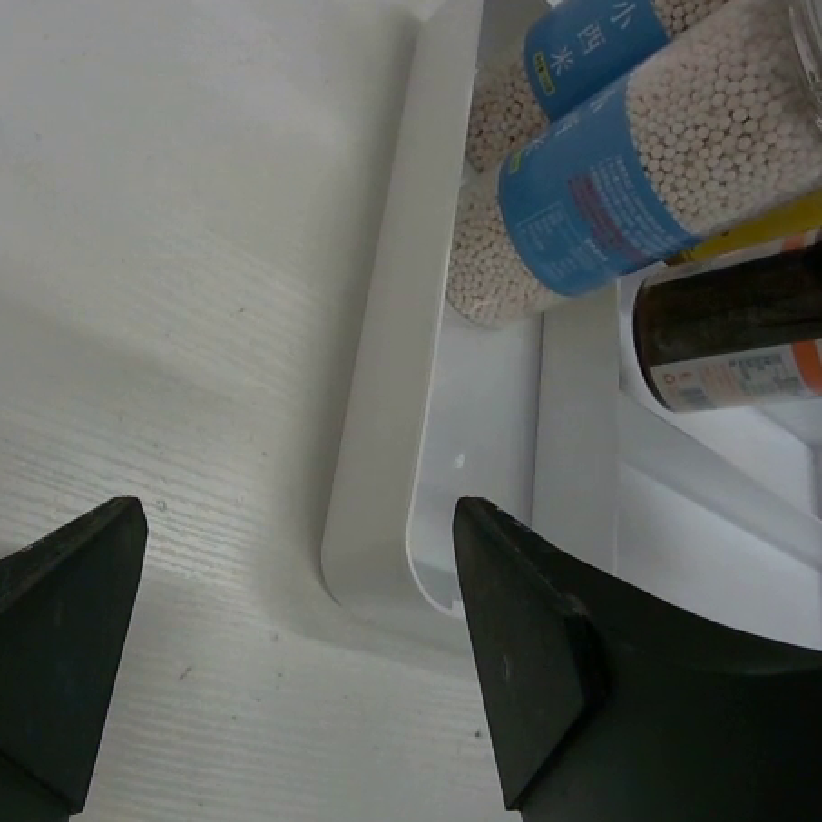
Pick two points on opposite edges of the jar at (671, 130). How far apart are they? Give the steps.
Real size ≈ 5.5 cm
Opposite edges: (642, 64), (717, 233)
Size in the image = √((717 − 642)² + (233 − 64)²) = 185 px
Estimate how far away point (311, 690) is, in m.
0.210
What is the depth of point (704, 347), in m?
0.272
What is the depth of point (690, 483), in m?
0.330
